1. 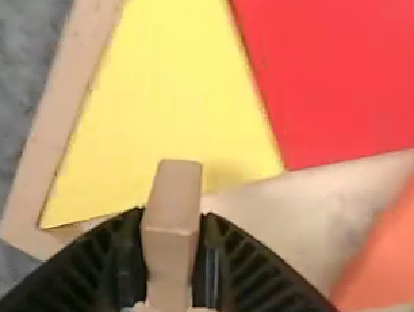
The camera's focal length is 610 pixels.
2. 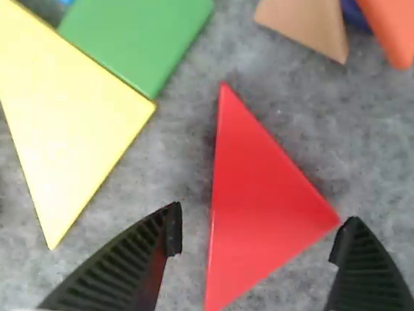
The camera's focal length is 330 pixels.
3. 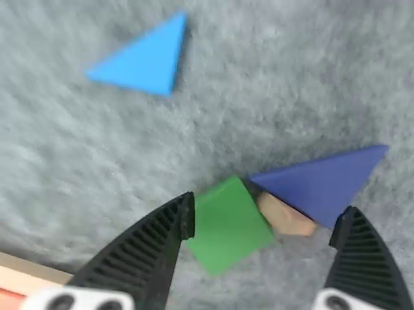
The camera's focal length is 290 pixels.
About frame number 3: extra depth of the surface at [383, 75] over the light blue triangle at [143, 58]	0.9 in
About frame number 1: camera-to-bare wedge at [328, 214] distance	6.1 in
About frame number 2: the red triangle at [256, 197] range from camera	4.8 in
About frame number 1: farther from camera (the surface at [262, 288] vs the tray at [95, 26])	The tray at [95, 26]
